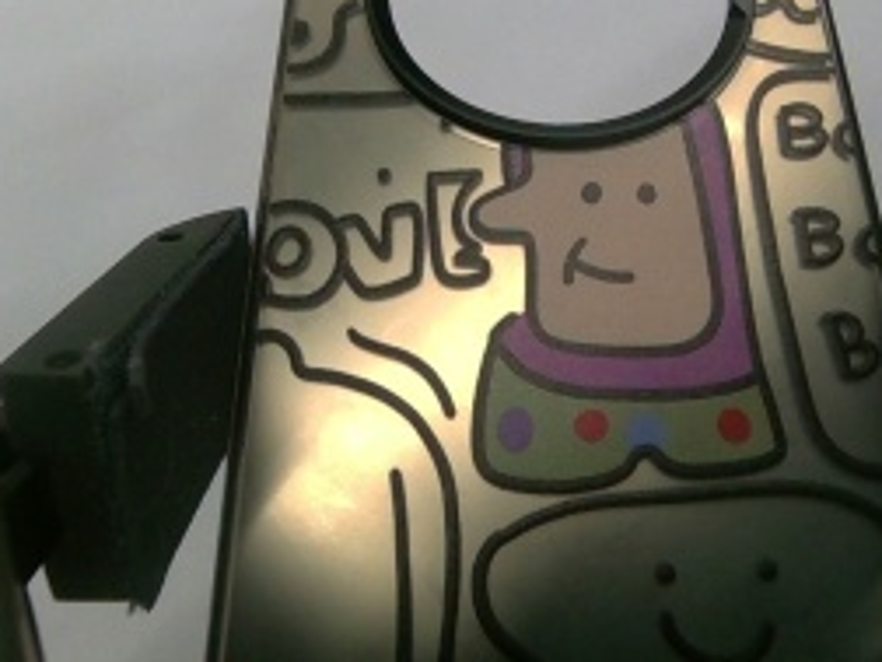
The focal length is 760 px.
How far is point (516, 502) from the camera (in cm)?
7.3
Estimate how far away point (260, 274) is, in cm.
8.2
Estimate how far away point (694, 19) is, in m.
0.306
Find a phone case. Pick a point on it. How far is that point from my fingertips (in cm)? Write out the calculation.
Where the fingertips would meet: pixel (554, 255), depth ≈ 11.2 cm
Phone case: pixel (582, 460), depth ≈ 7.4 cm
Forward = object depth - fingertip depth = 7.4 - 11.2 = -3.8 cm
Right of the fingertips ≈ 0.0 cm
Down from the fingertips ≈ 1.9 cm
Total distance = √(forward² + right² + down²) = √((-3.8)² + 0.0² + 1.9²) = 4.2 cm
